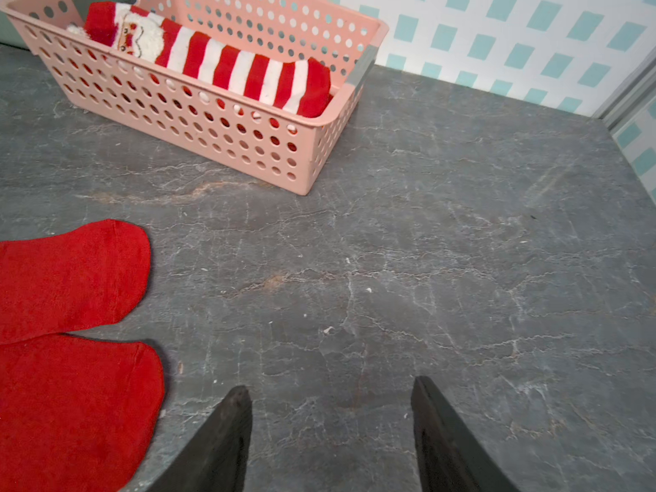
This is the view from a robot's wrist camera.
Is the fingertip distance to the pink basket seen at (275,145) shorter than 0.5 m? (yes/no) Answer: yes
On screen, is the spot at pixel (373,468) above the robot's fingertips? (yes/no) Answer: No.
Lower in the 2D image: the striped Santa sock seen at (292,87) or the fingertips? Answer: In the 2D image, the fingertips appear lower than the striped Santa sock seen at (292,87).
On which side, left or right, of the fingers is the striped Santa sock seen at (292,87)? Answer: Confirmed: left.
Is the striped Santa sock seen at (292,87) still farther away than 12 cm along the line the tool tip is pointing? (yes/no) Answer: yes
